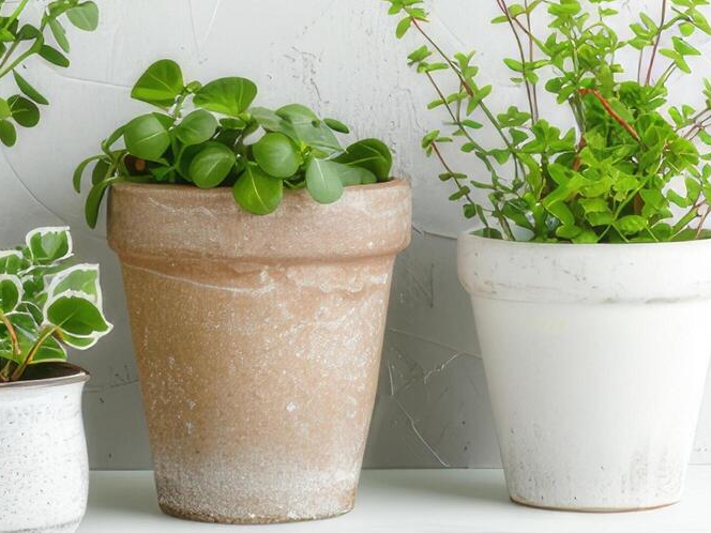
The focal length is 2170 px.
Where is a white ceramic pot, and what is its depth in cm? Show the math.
Position in the image: (596, 362)
Endpoints: (596, 245), (596, 509)
Apparent size = 509 - 245 = 264 px
Actual size: about 12.4 cm
Distance from the camera = focal length * actual size / apparent size = 2170 * 12.4 / 264 = 101.9 cm
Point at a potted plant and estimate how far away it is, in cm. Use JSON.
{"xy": [608, 215], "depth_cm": 101.5}
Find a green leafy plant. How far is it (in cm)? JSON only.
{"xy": [614, 107], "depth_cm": 103.0}
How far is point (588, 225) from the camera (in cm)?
102.4
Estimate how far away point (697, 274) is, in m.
1.014
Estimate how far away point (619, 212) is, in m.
1.022
